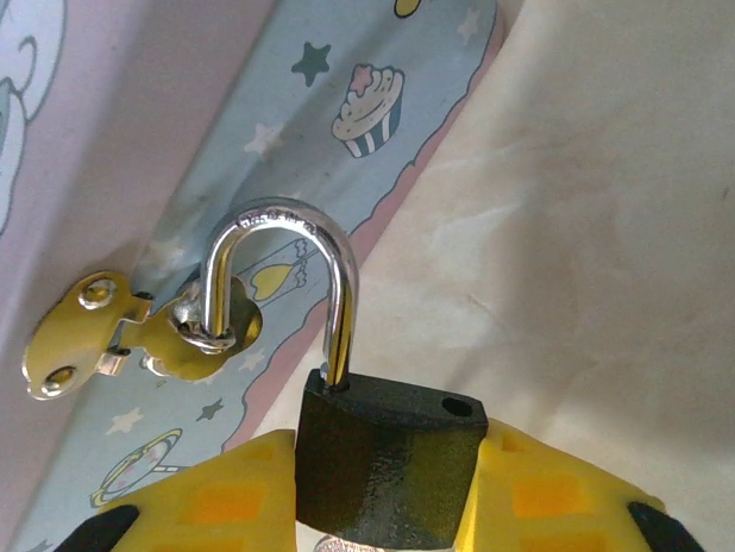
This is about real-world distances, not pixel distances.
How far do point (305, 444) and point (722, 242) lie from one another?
0.081 metres

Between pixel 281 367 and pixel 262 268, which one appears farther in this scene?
pixel 281 367

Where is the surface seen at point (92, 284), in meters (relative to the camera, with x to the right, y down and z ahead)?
(-0.042, 0.001, 0.070)

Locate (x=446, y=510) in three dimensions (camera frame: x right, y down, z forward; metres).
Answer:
(0.012, 0.037, 0.073)

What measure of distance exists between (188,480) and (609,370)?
0.252ft

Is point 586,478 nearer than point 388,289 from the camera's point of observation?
Yes

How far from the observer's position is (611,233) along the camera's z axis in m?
0.090

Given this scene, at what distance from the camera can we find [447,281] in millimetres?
107

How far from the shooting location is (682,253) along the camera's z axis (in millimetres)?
84

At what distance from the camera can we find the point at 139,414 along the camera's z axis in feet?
0.323

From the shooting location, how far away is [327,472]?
0.260 ft

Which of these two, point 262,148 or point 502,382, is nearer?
point 262,148

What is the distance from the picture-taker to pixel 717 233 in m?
0.082

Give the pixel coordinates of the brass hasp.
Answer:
(105, 332)

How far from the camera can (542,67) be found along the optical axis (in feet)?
0.323

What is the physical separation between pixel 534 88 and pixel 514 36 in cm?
1.3

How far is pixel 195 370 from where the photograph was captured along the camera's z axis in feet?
0.298

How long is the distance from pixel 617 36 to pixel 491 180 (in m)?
0.036

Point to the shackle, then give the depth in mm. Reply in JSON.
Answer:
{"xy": [283, 219], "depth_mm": 75}
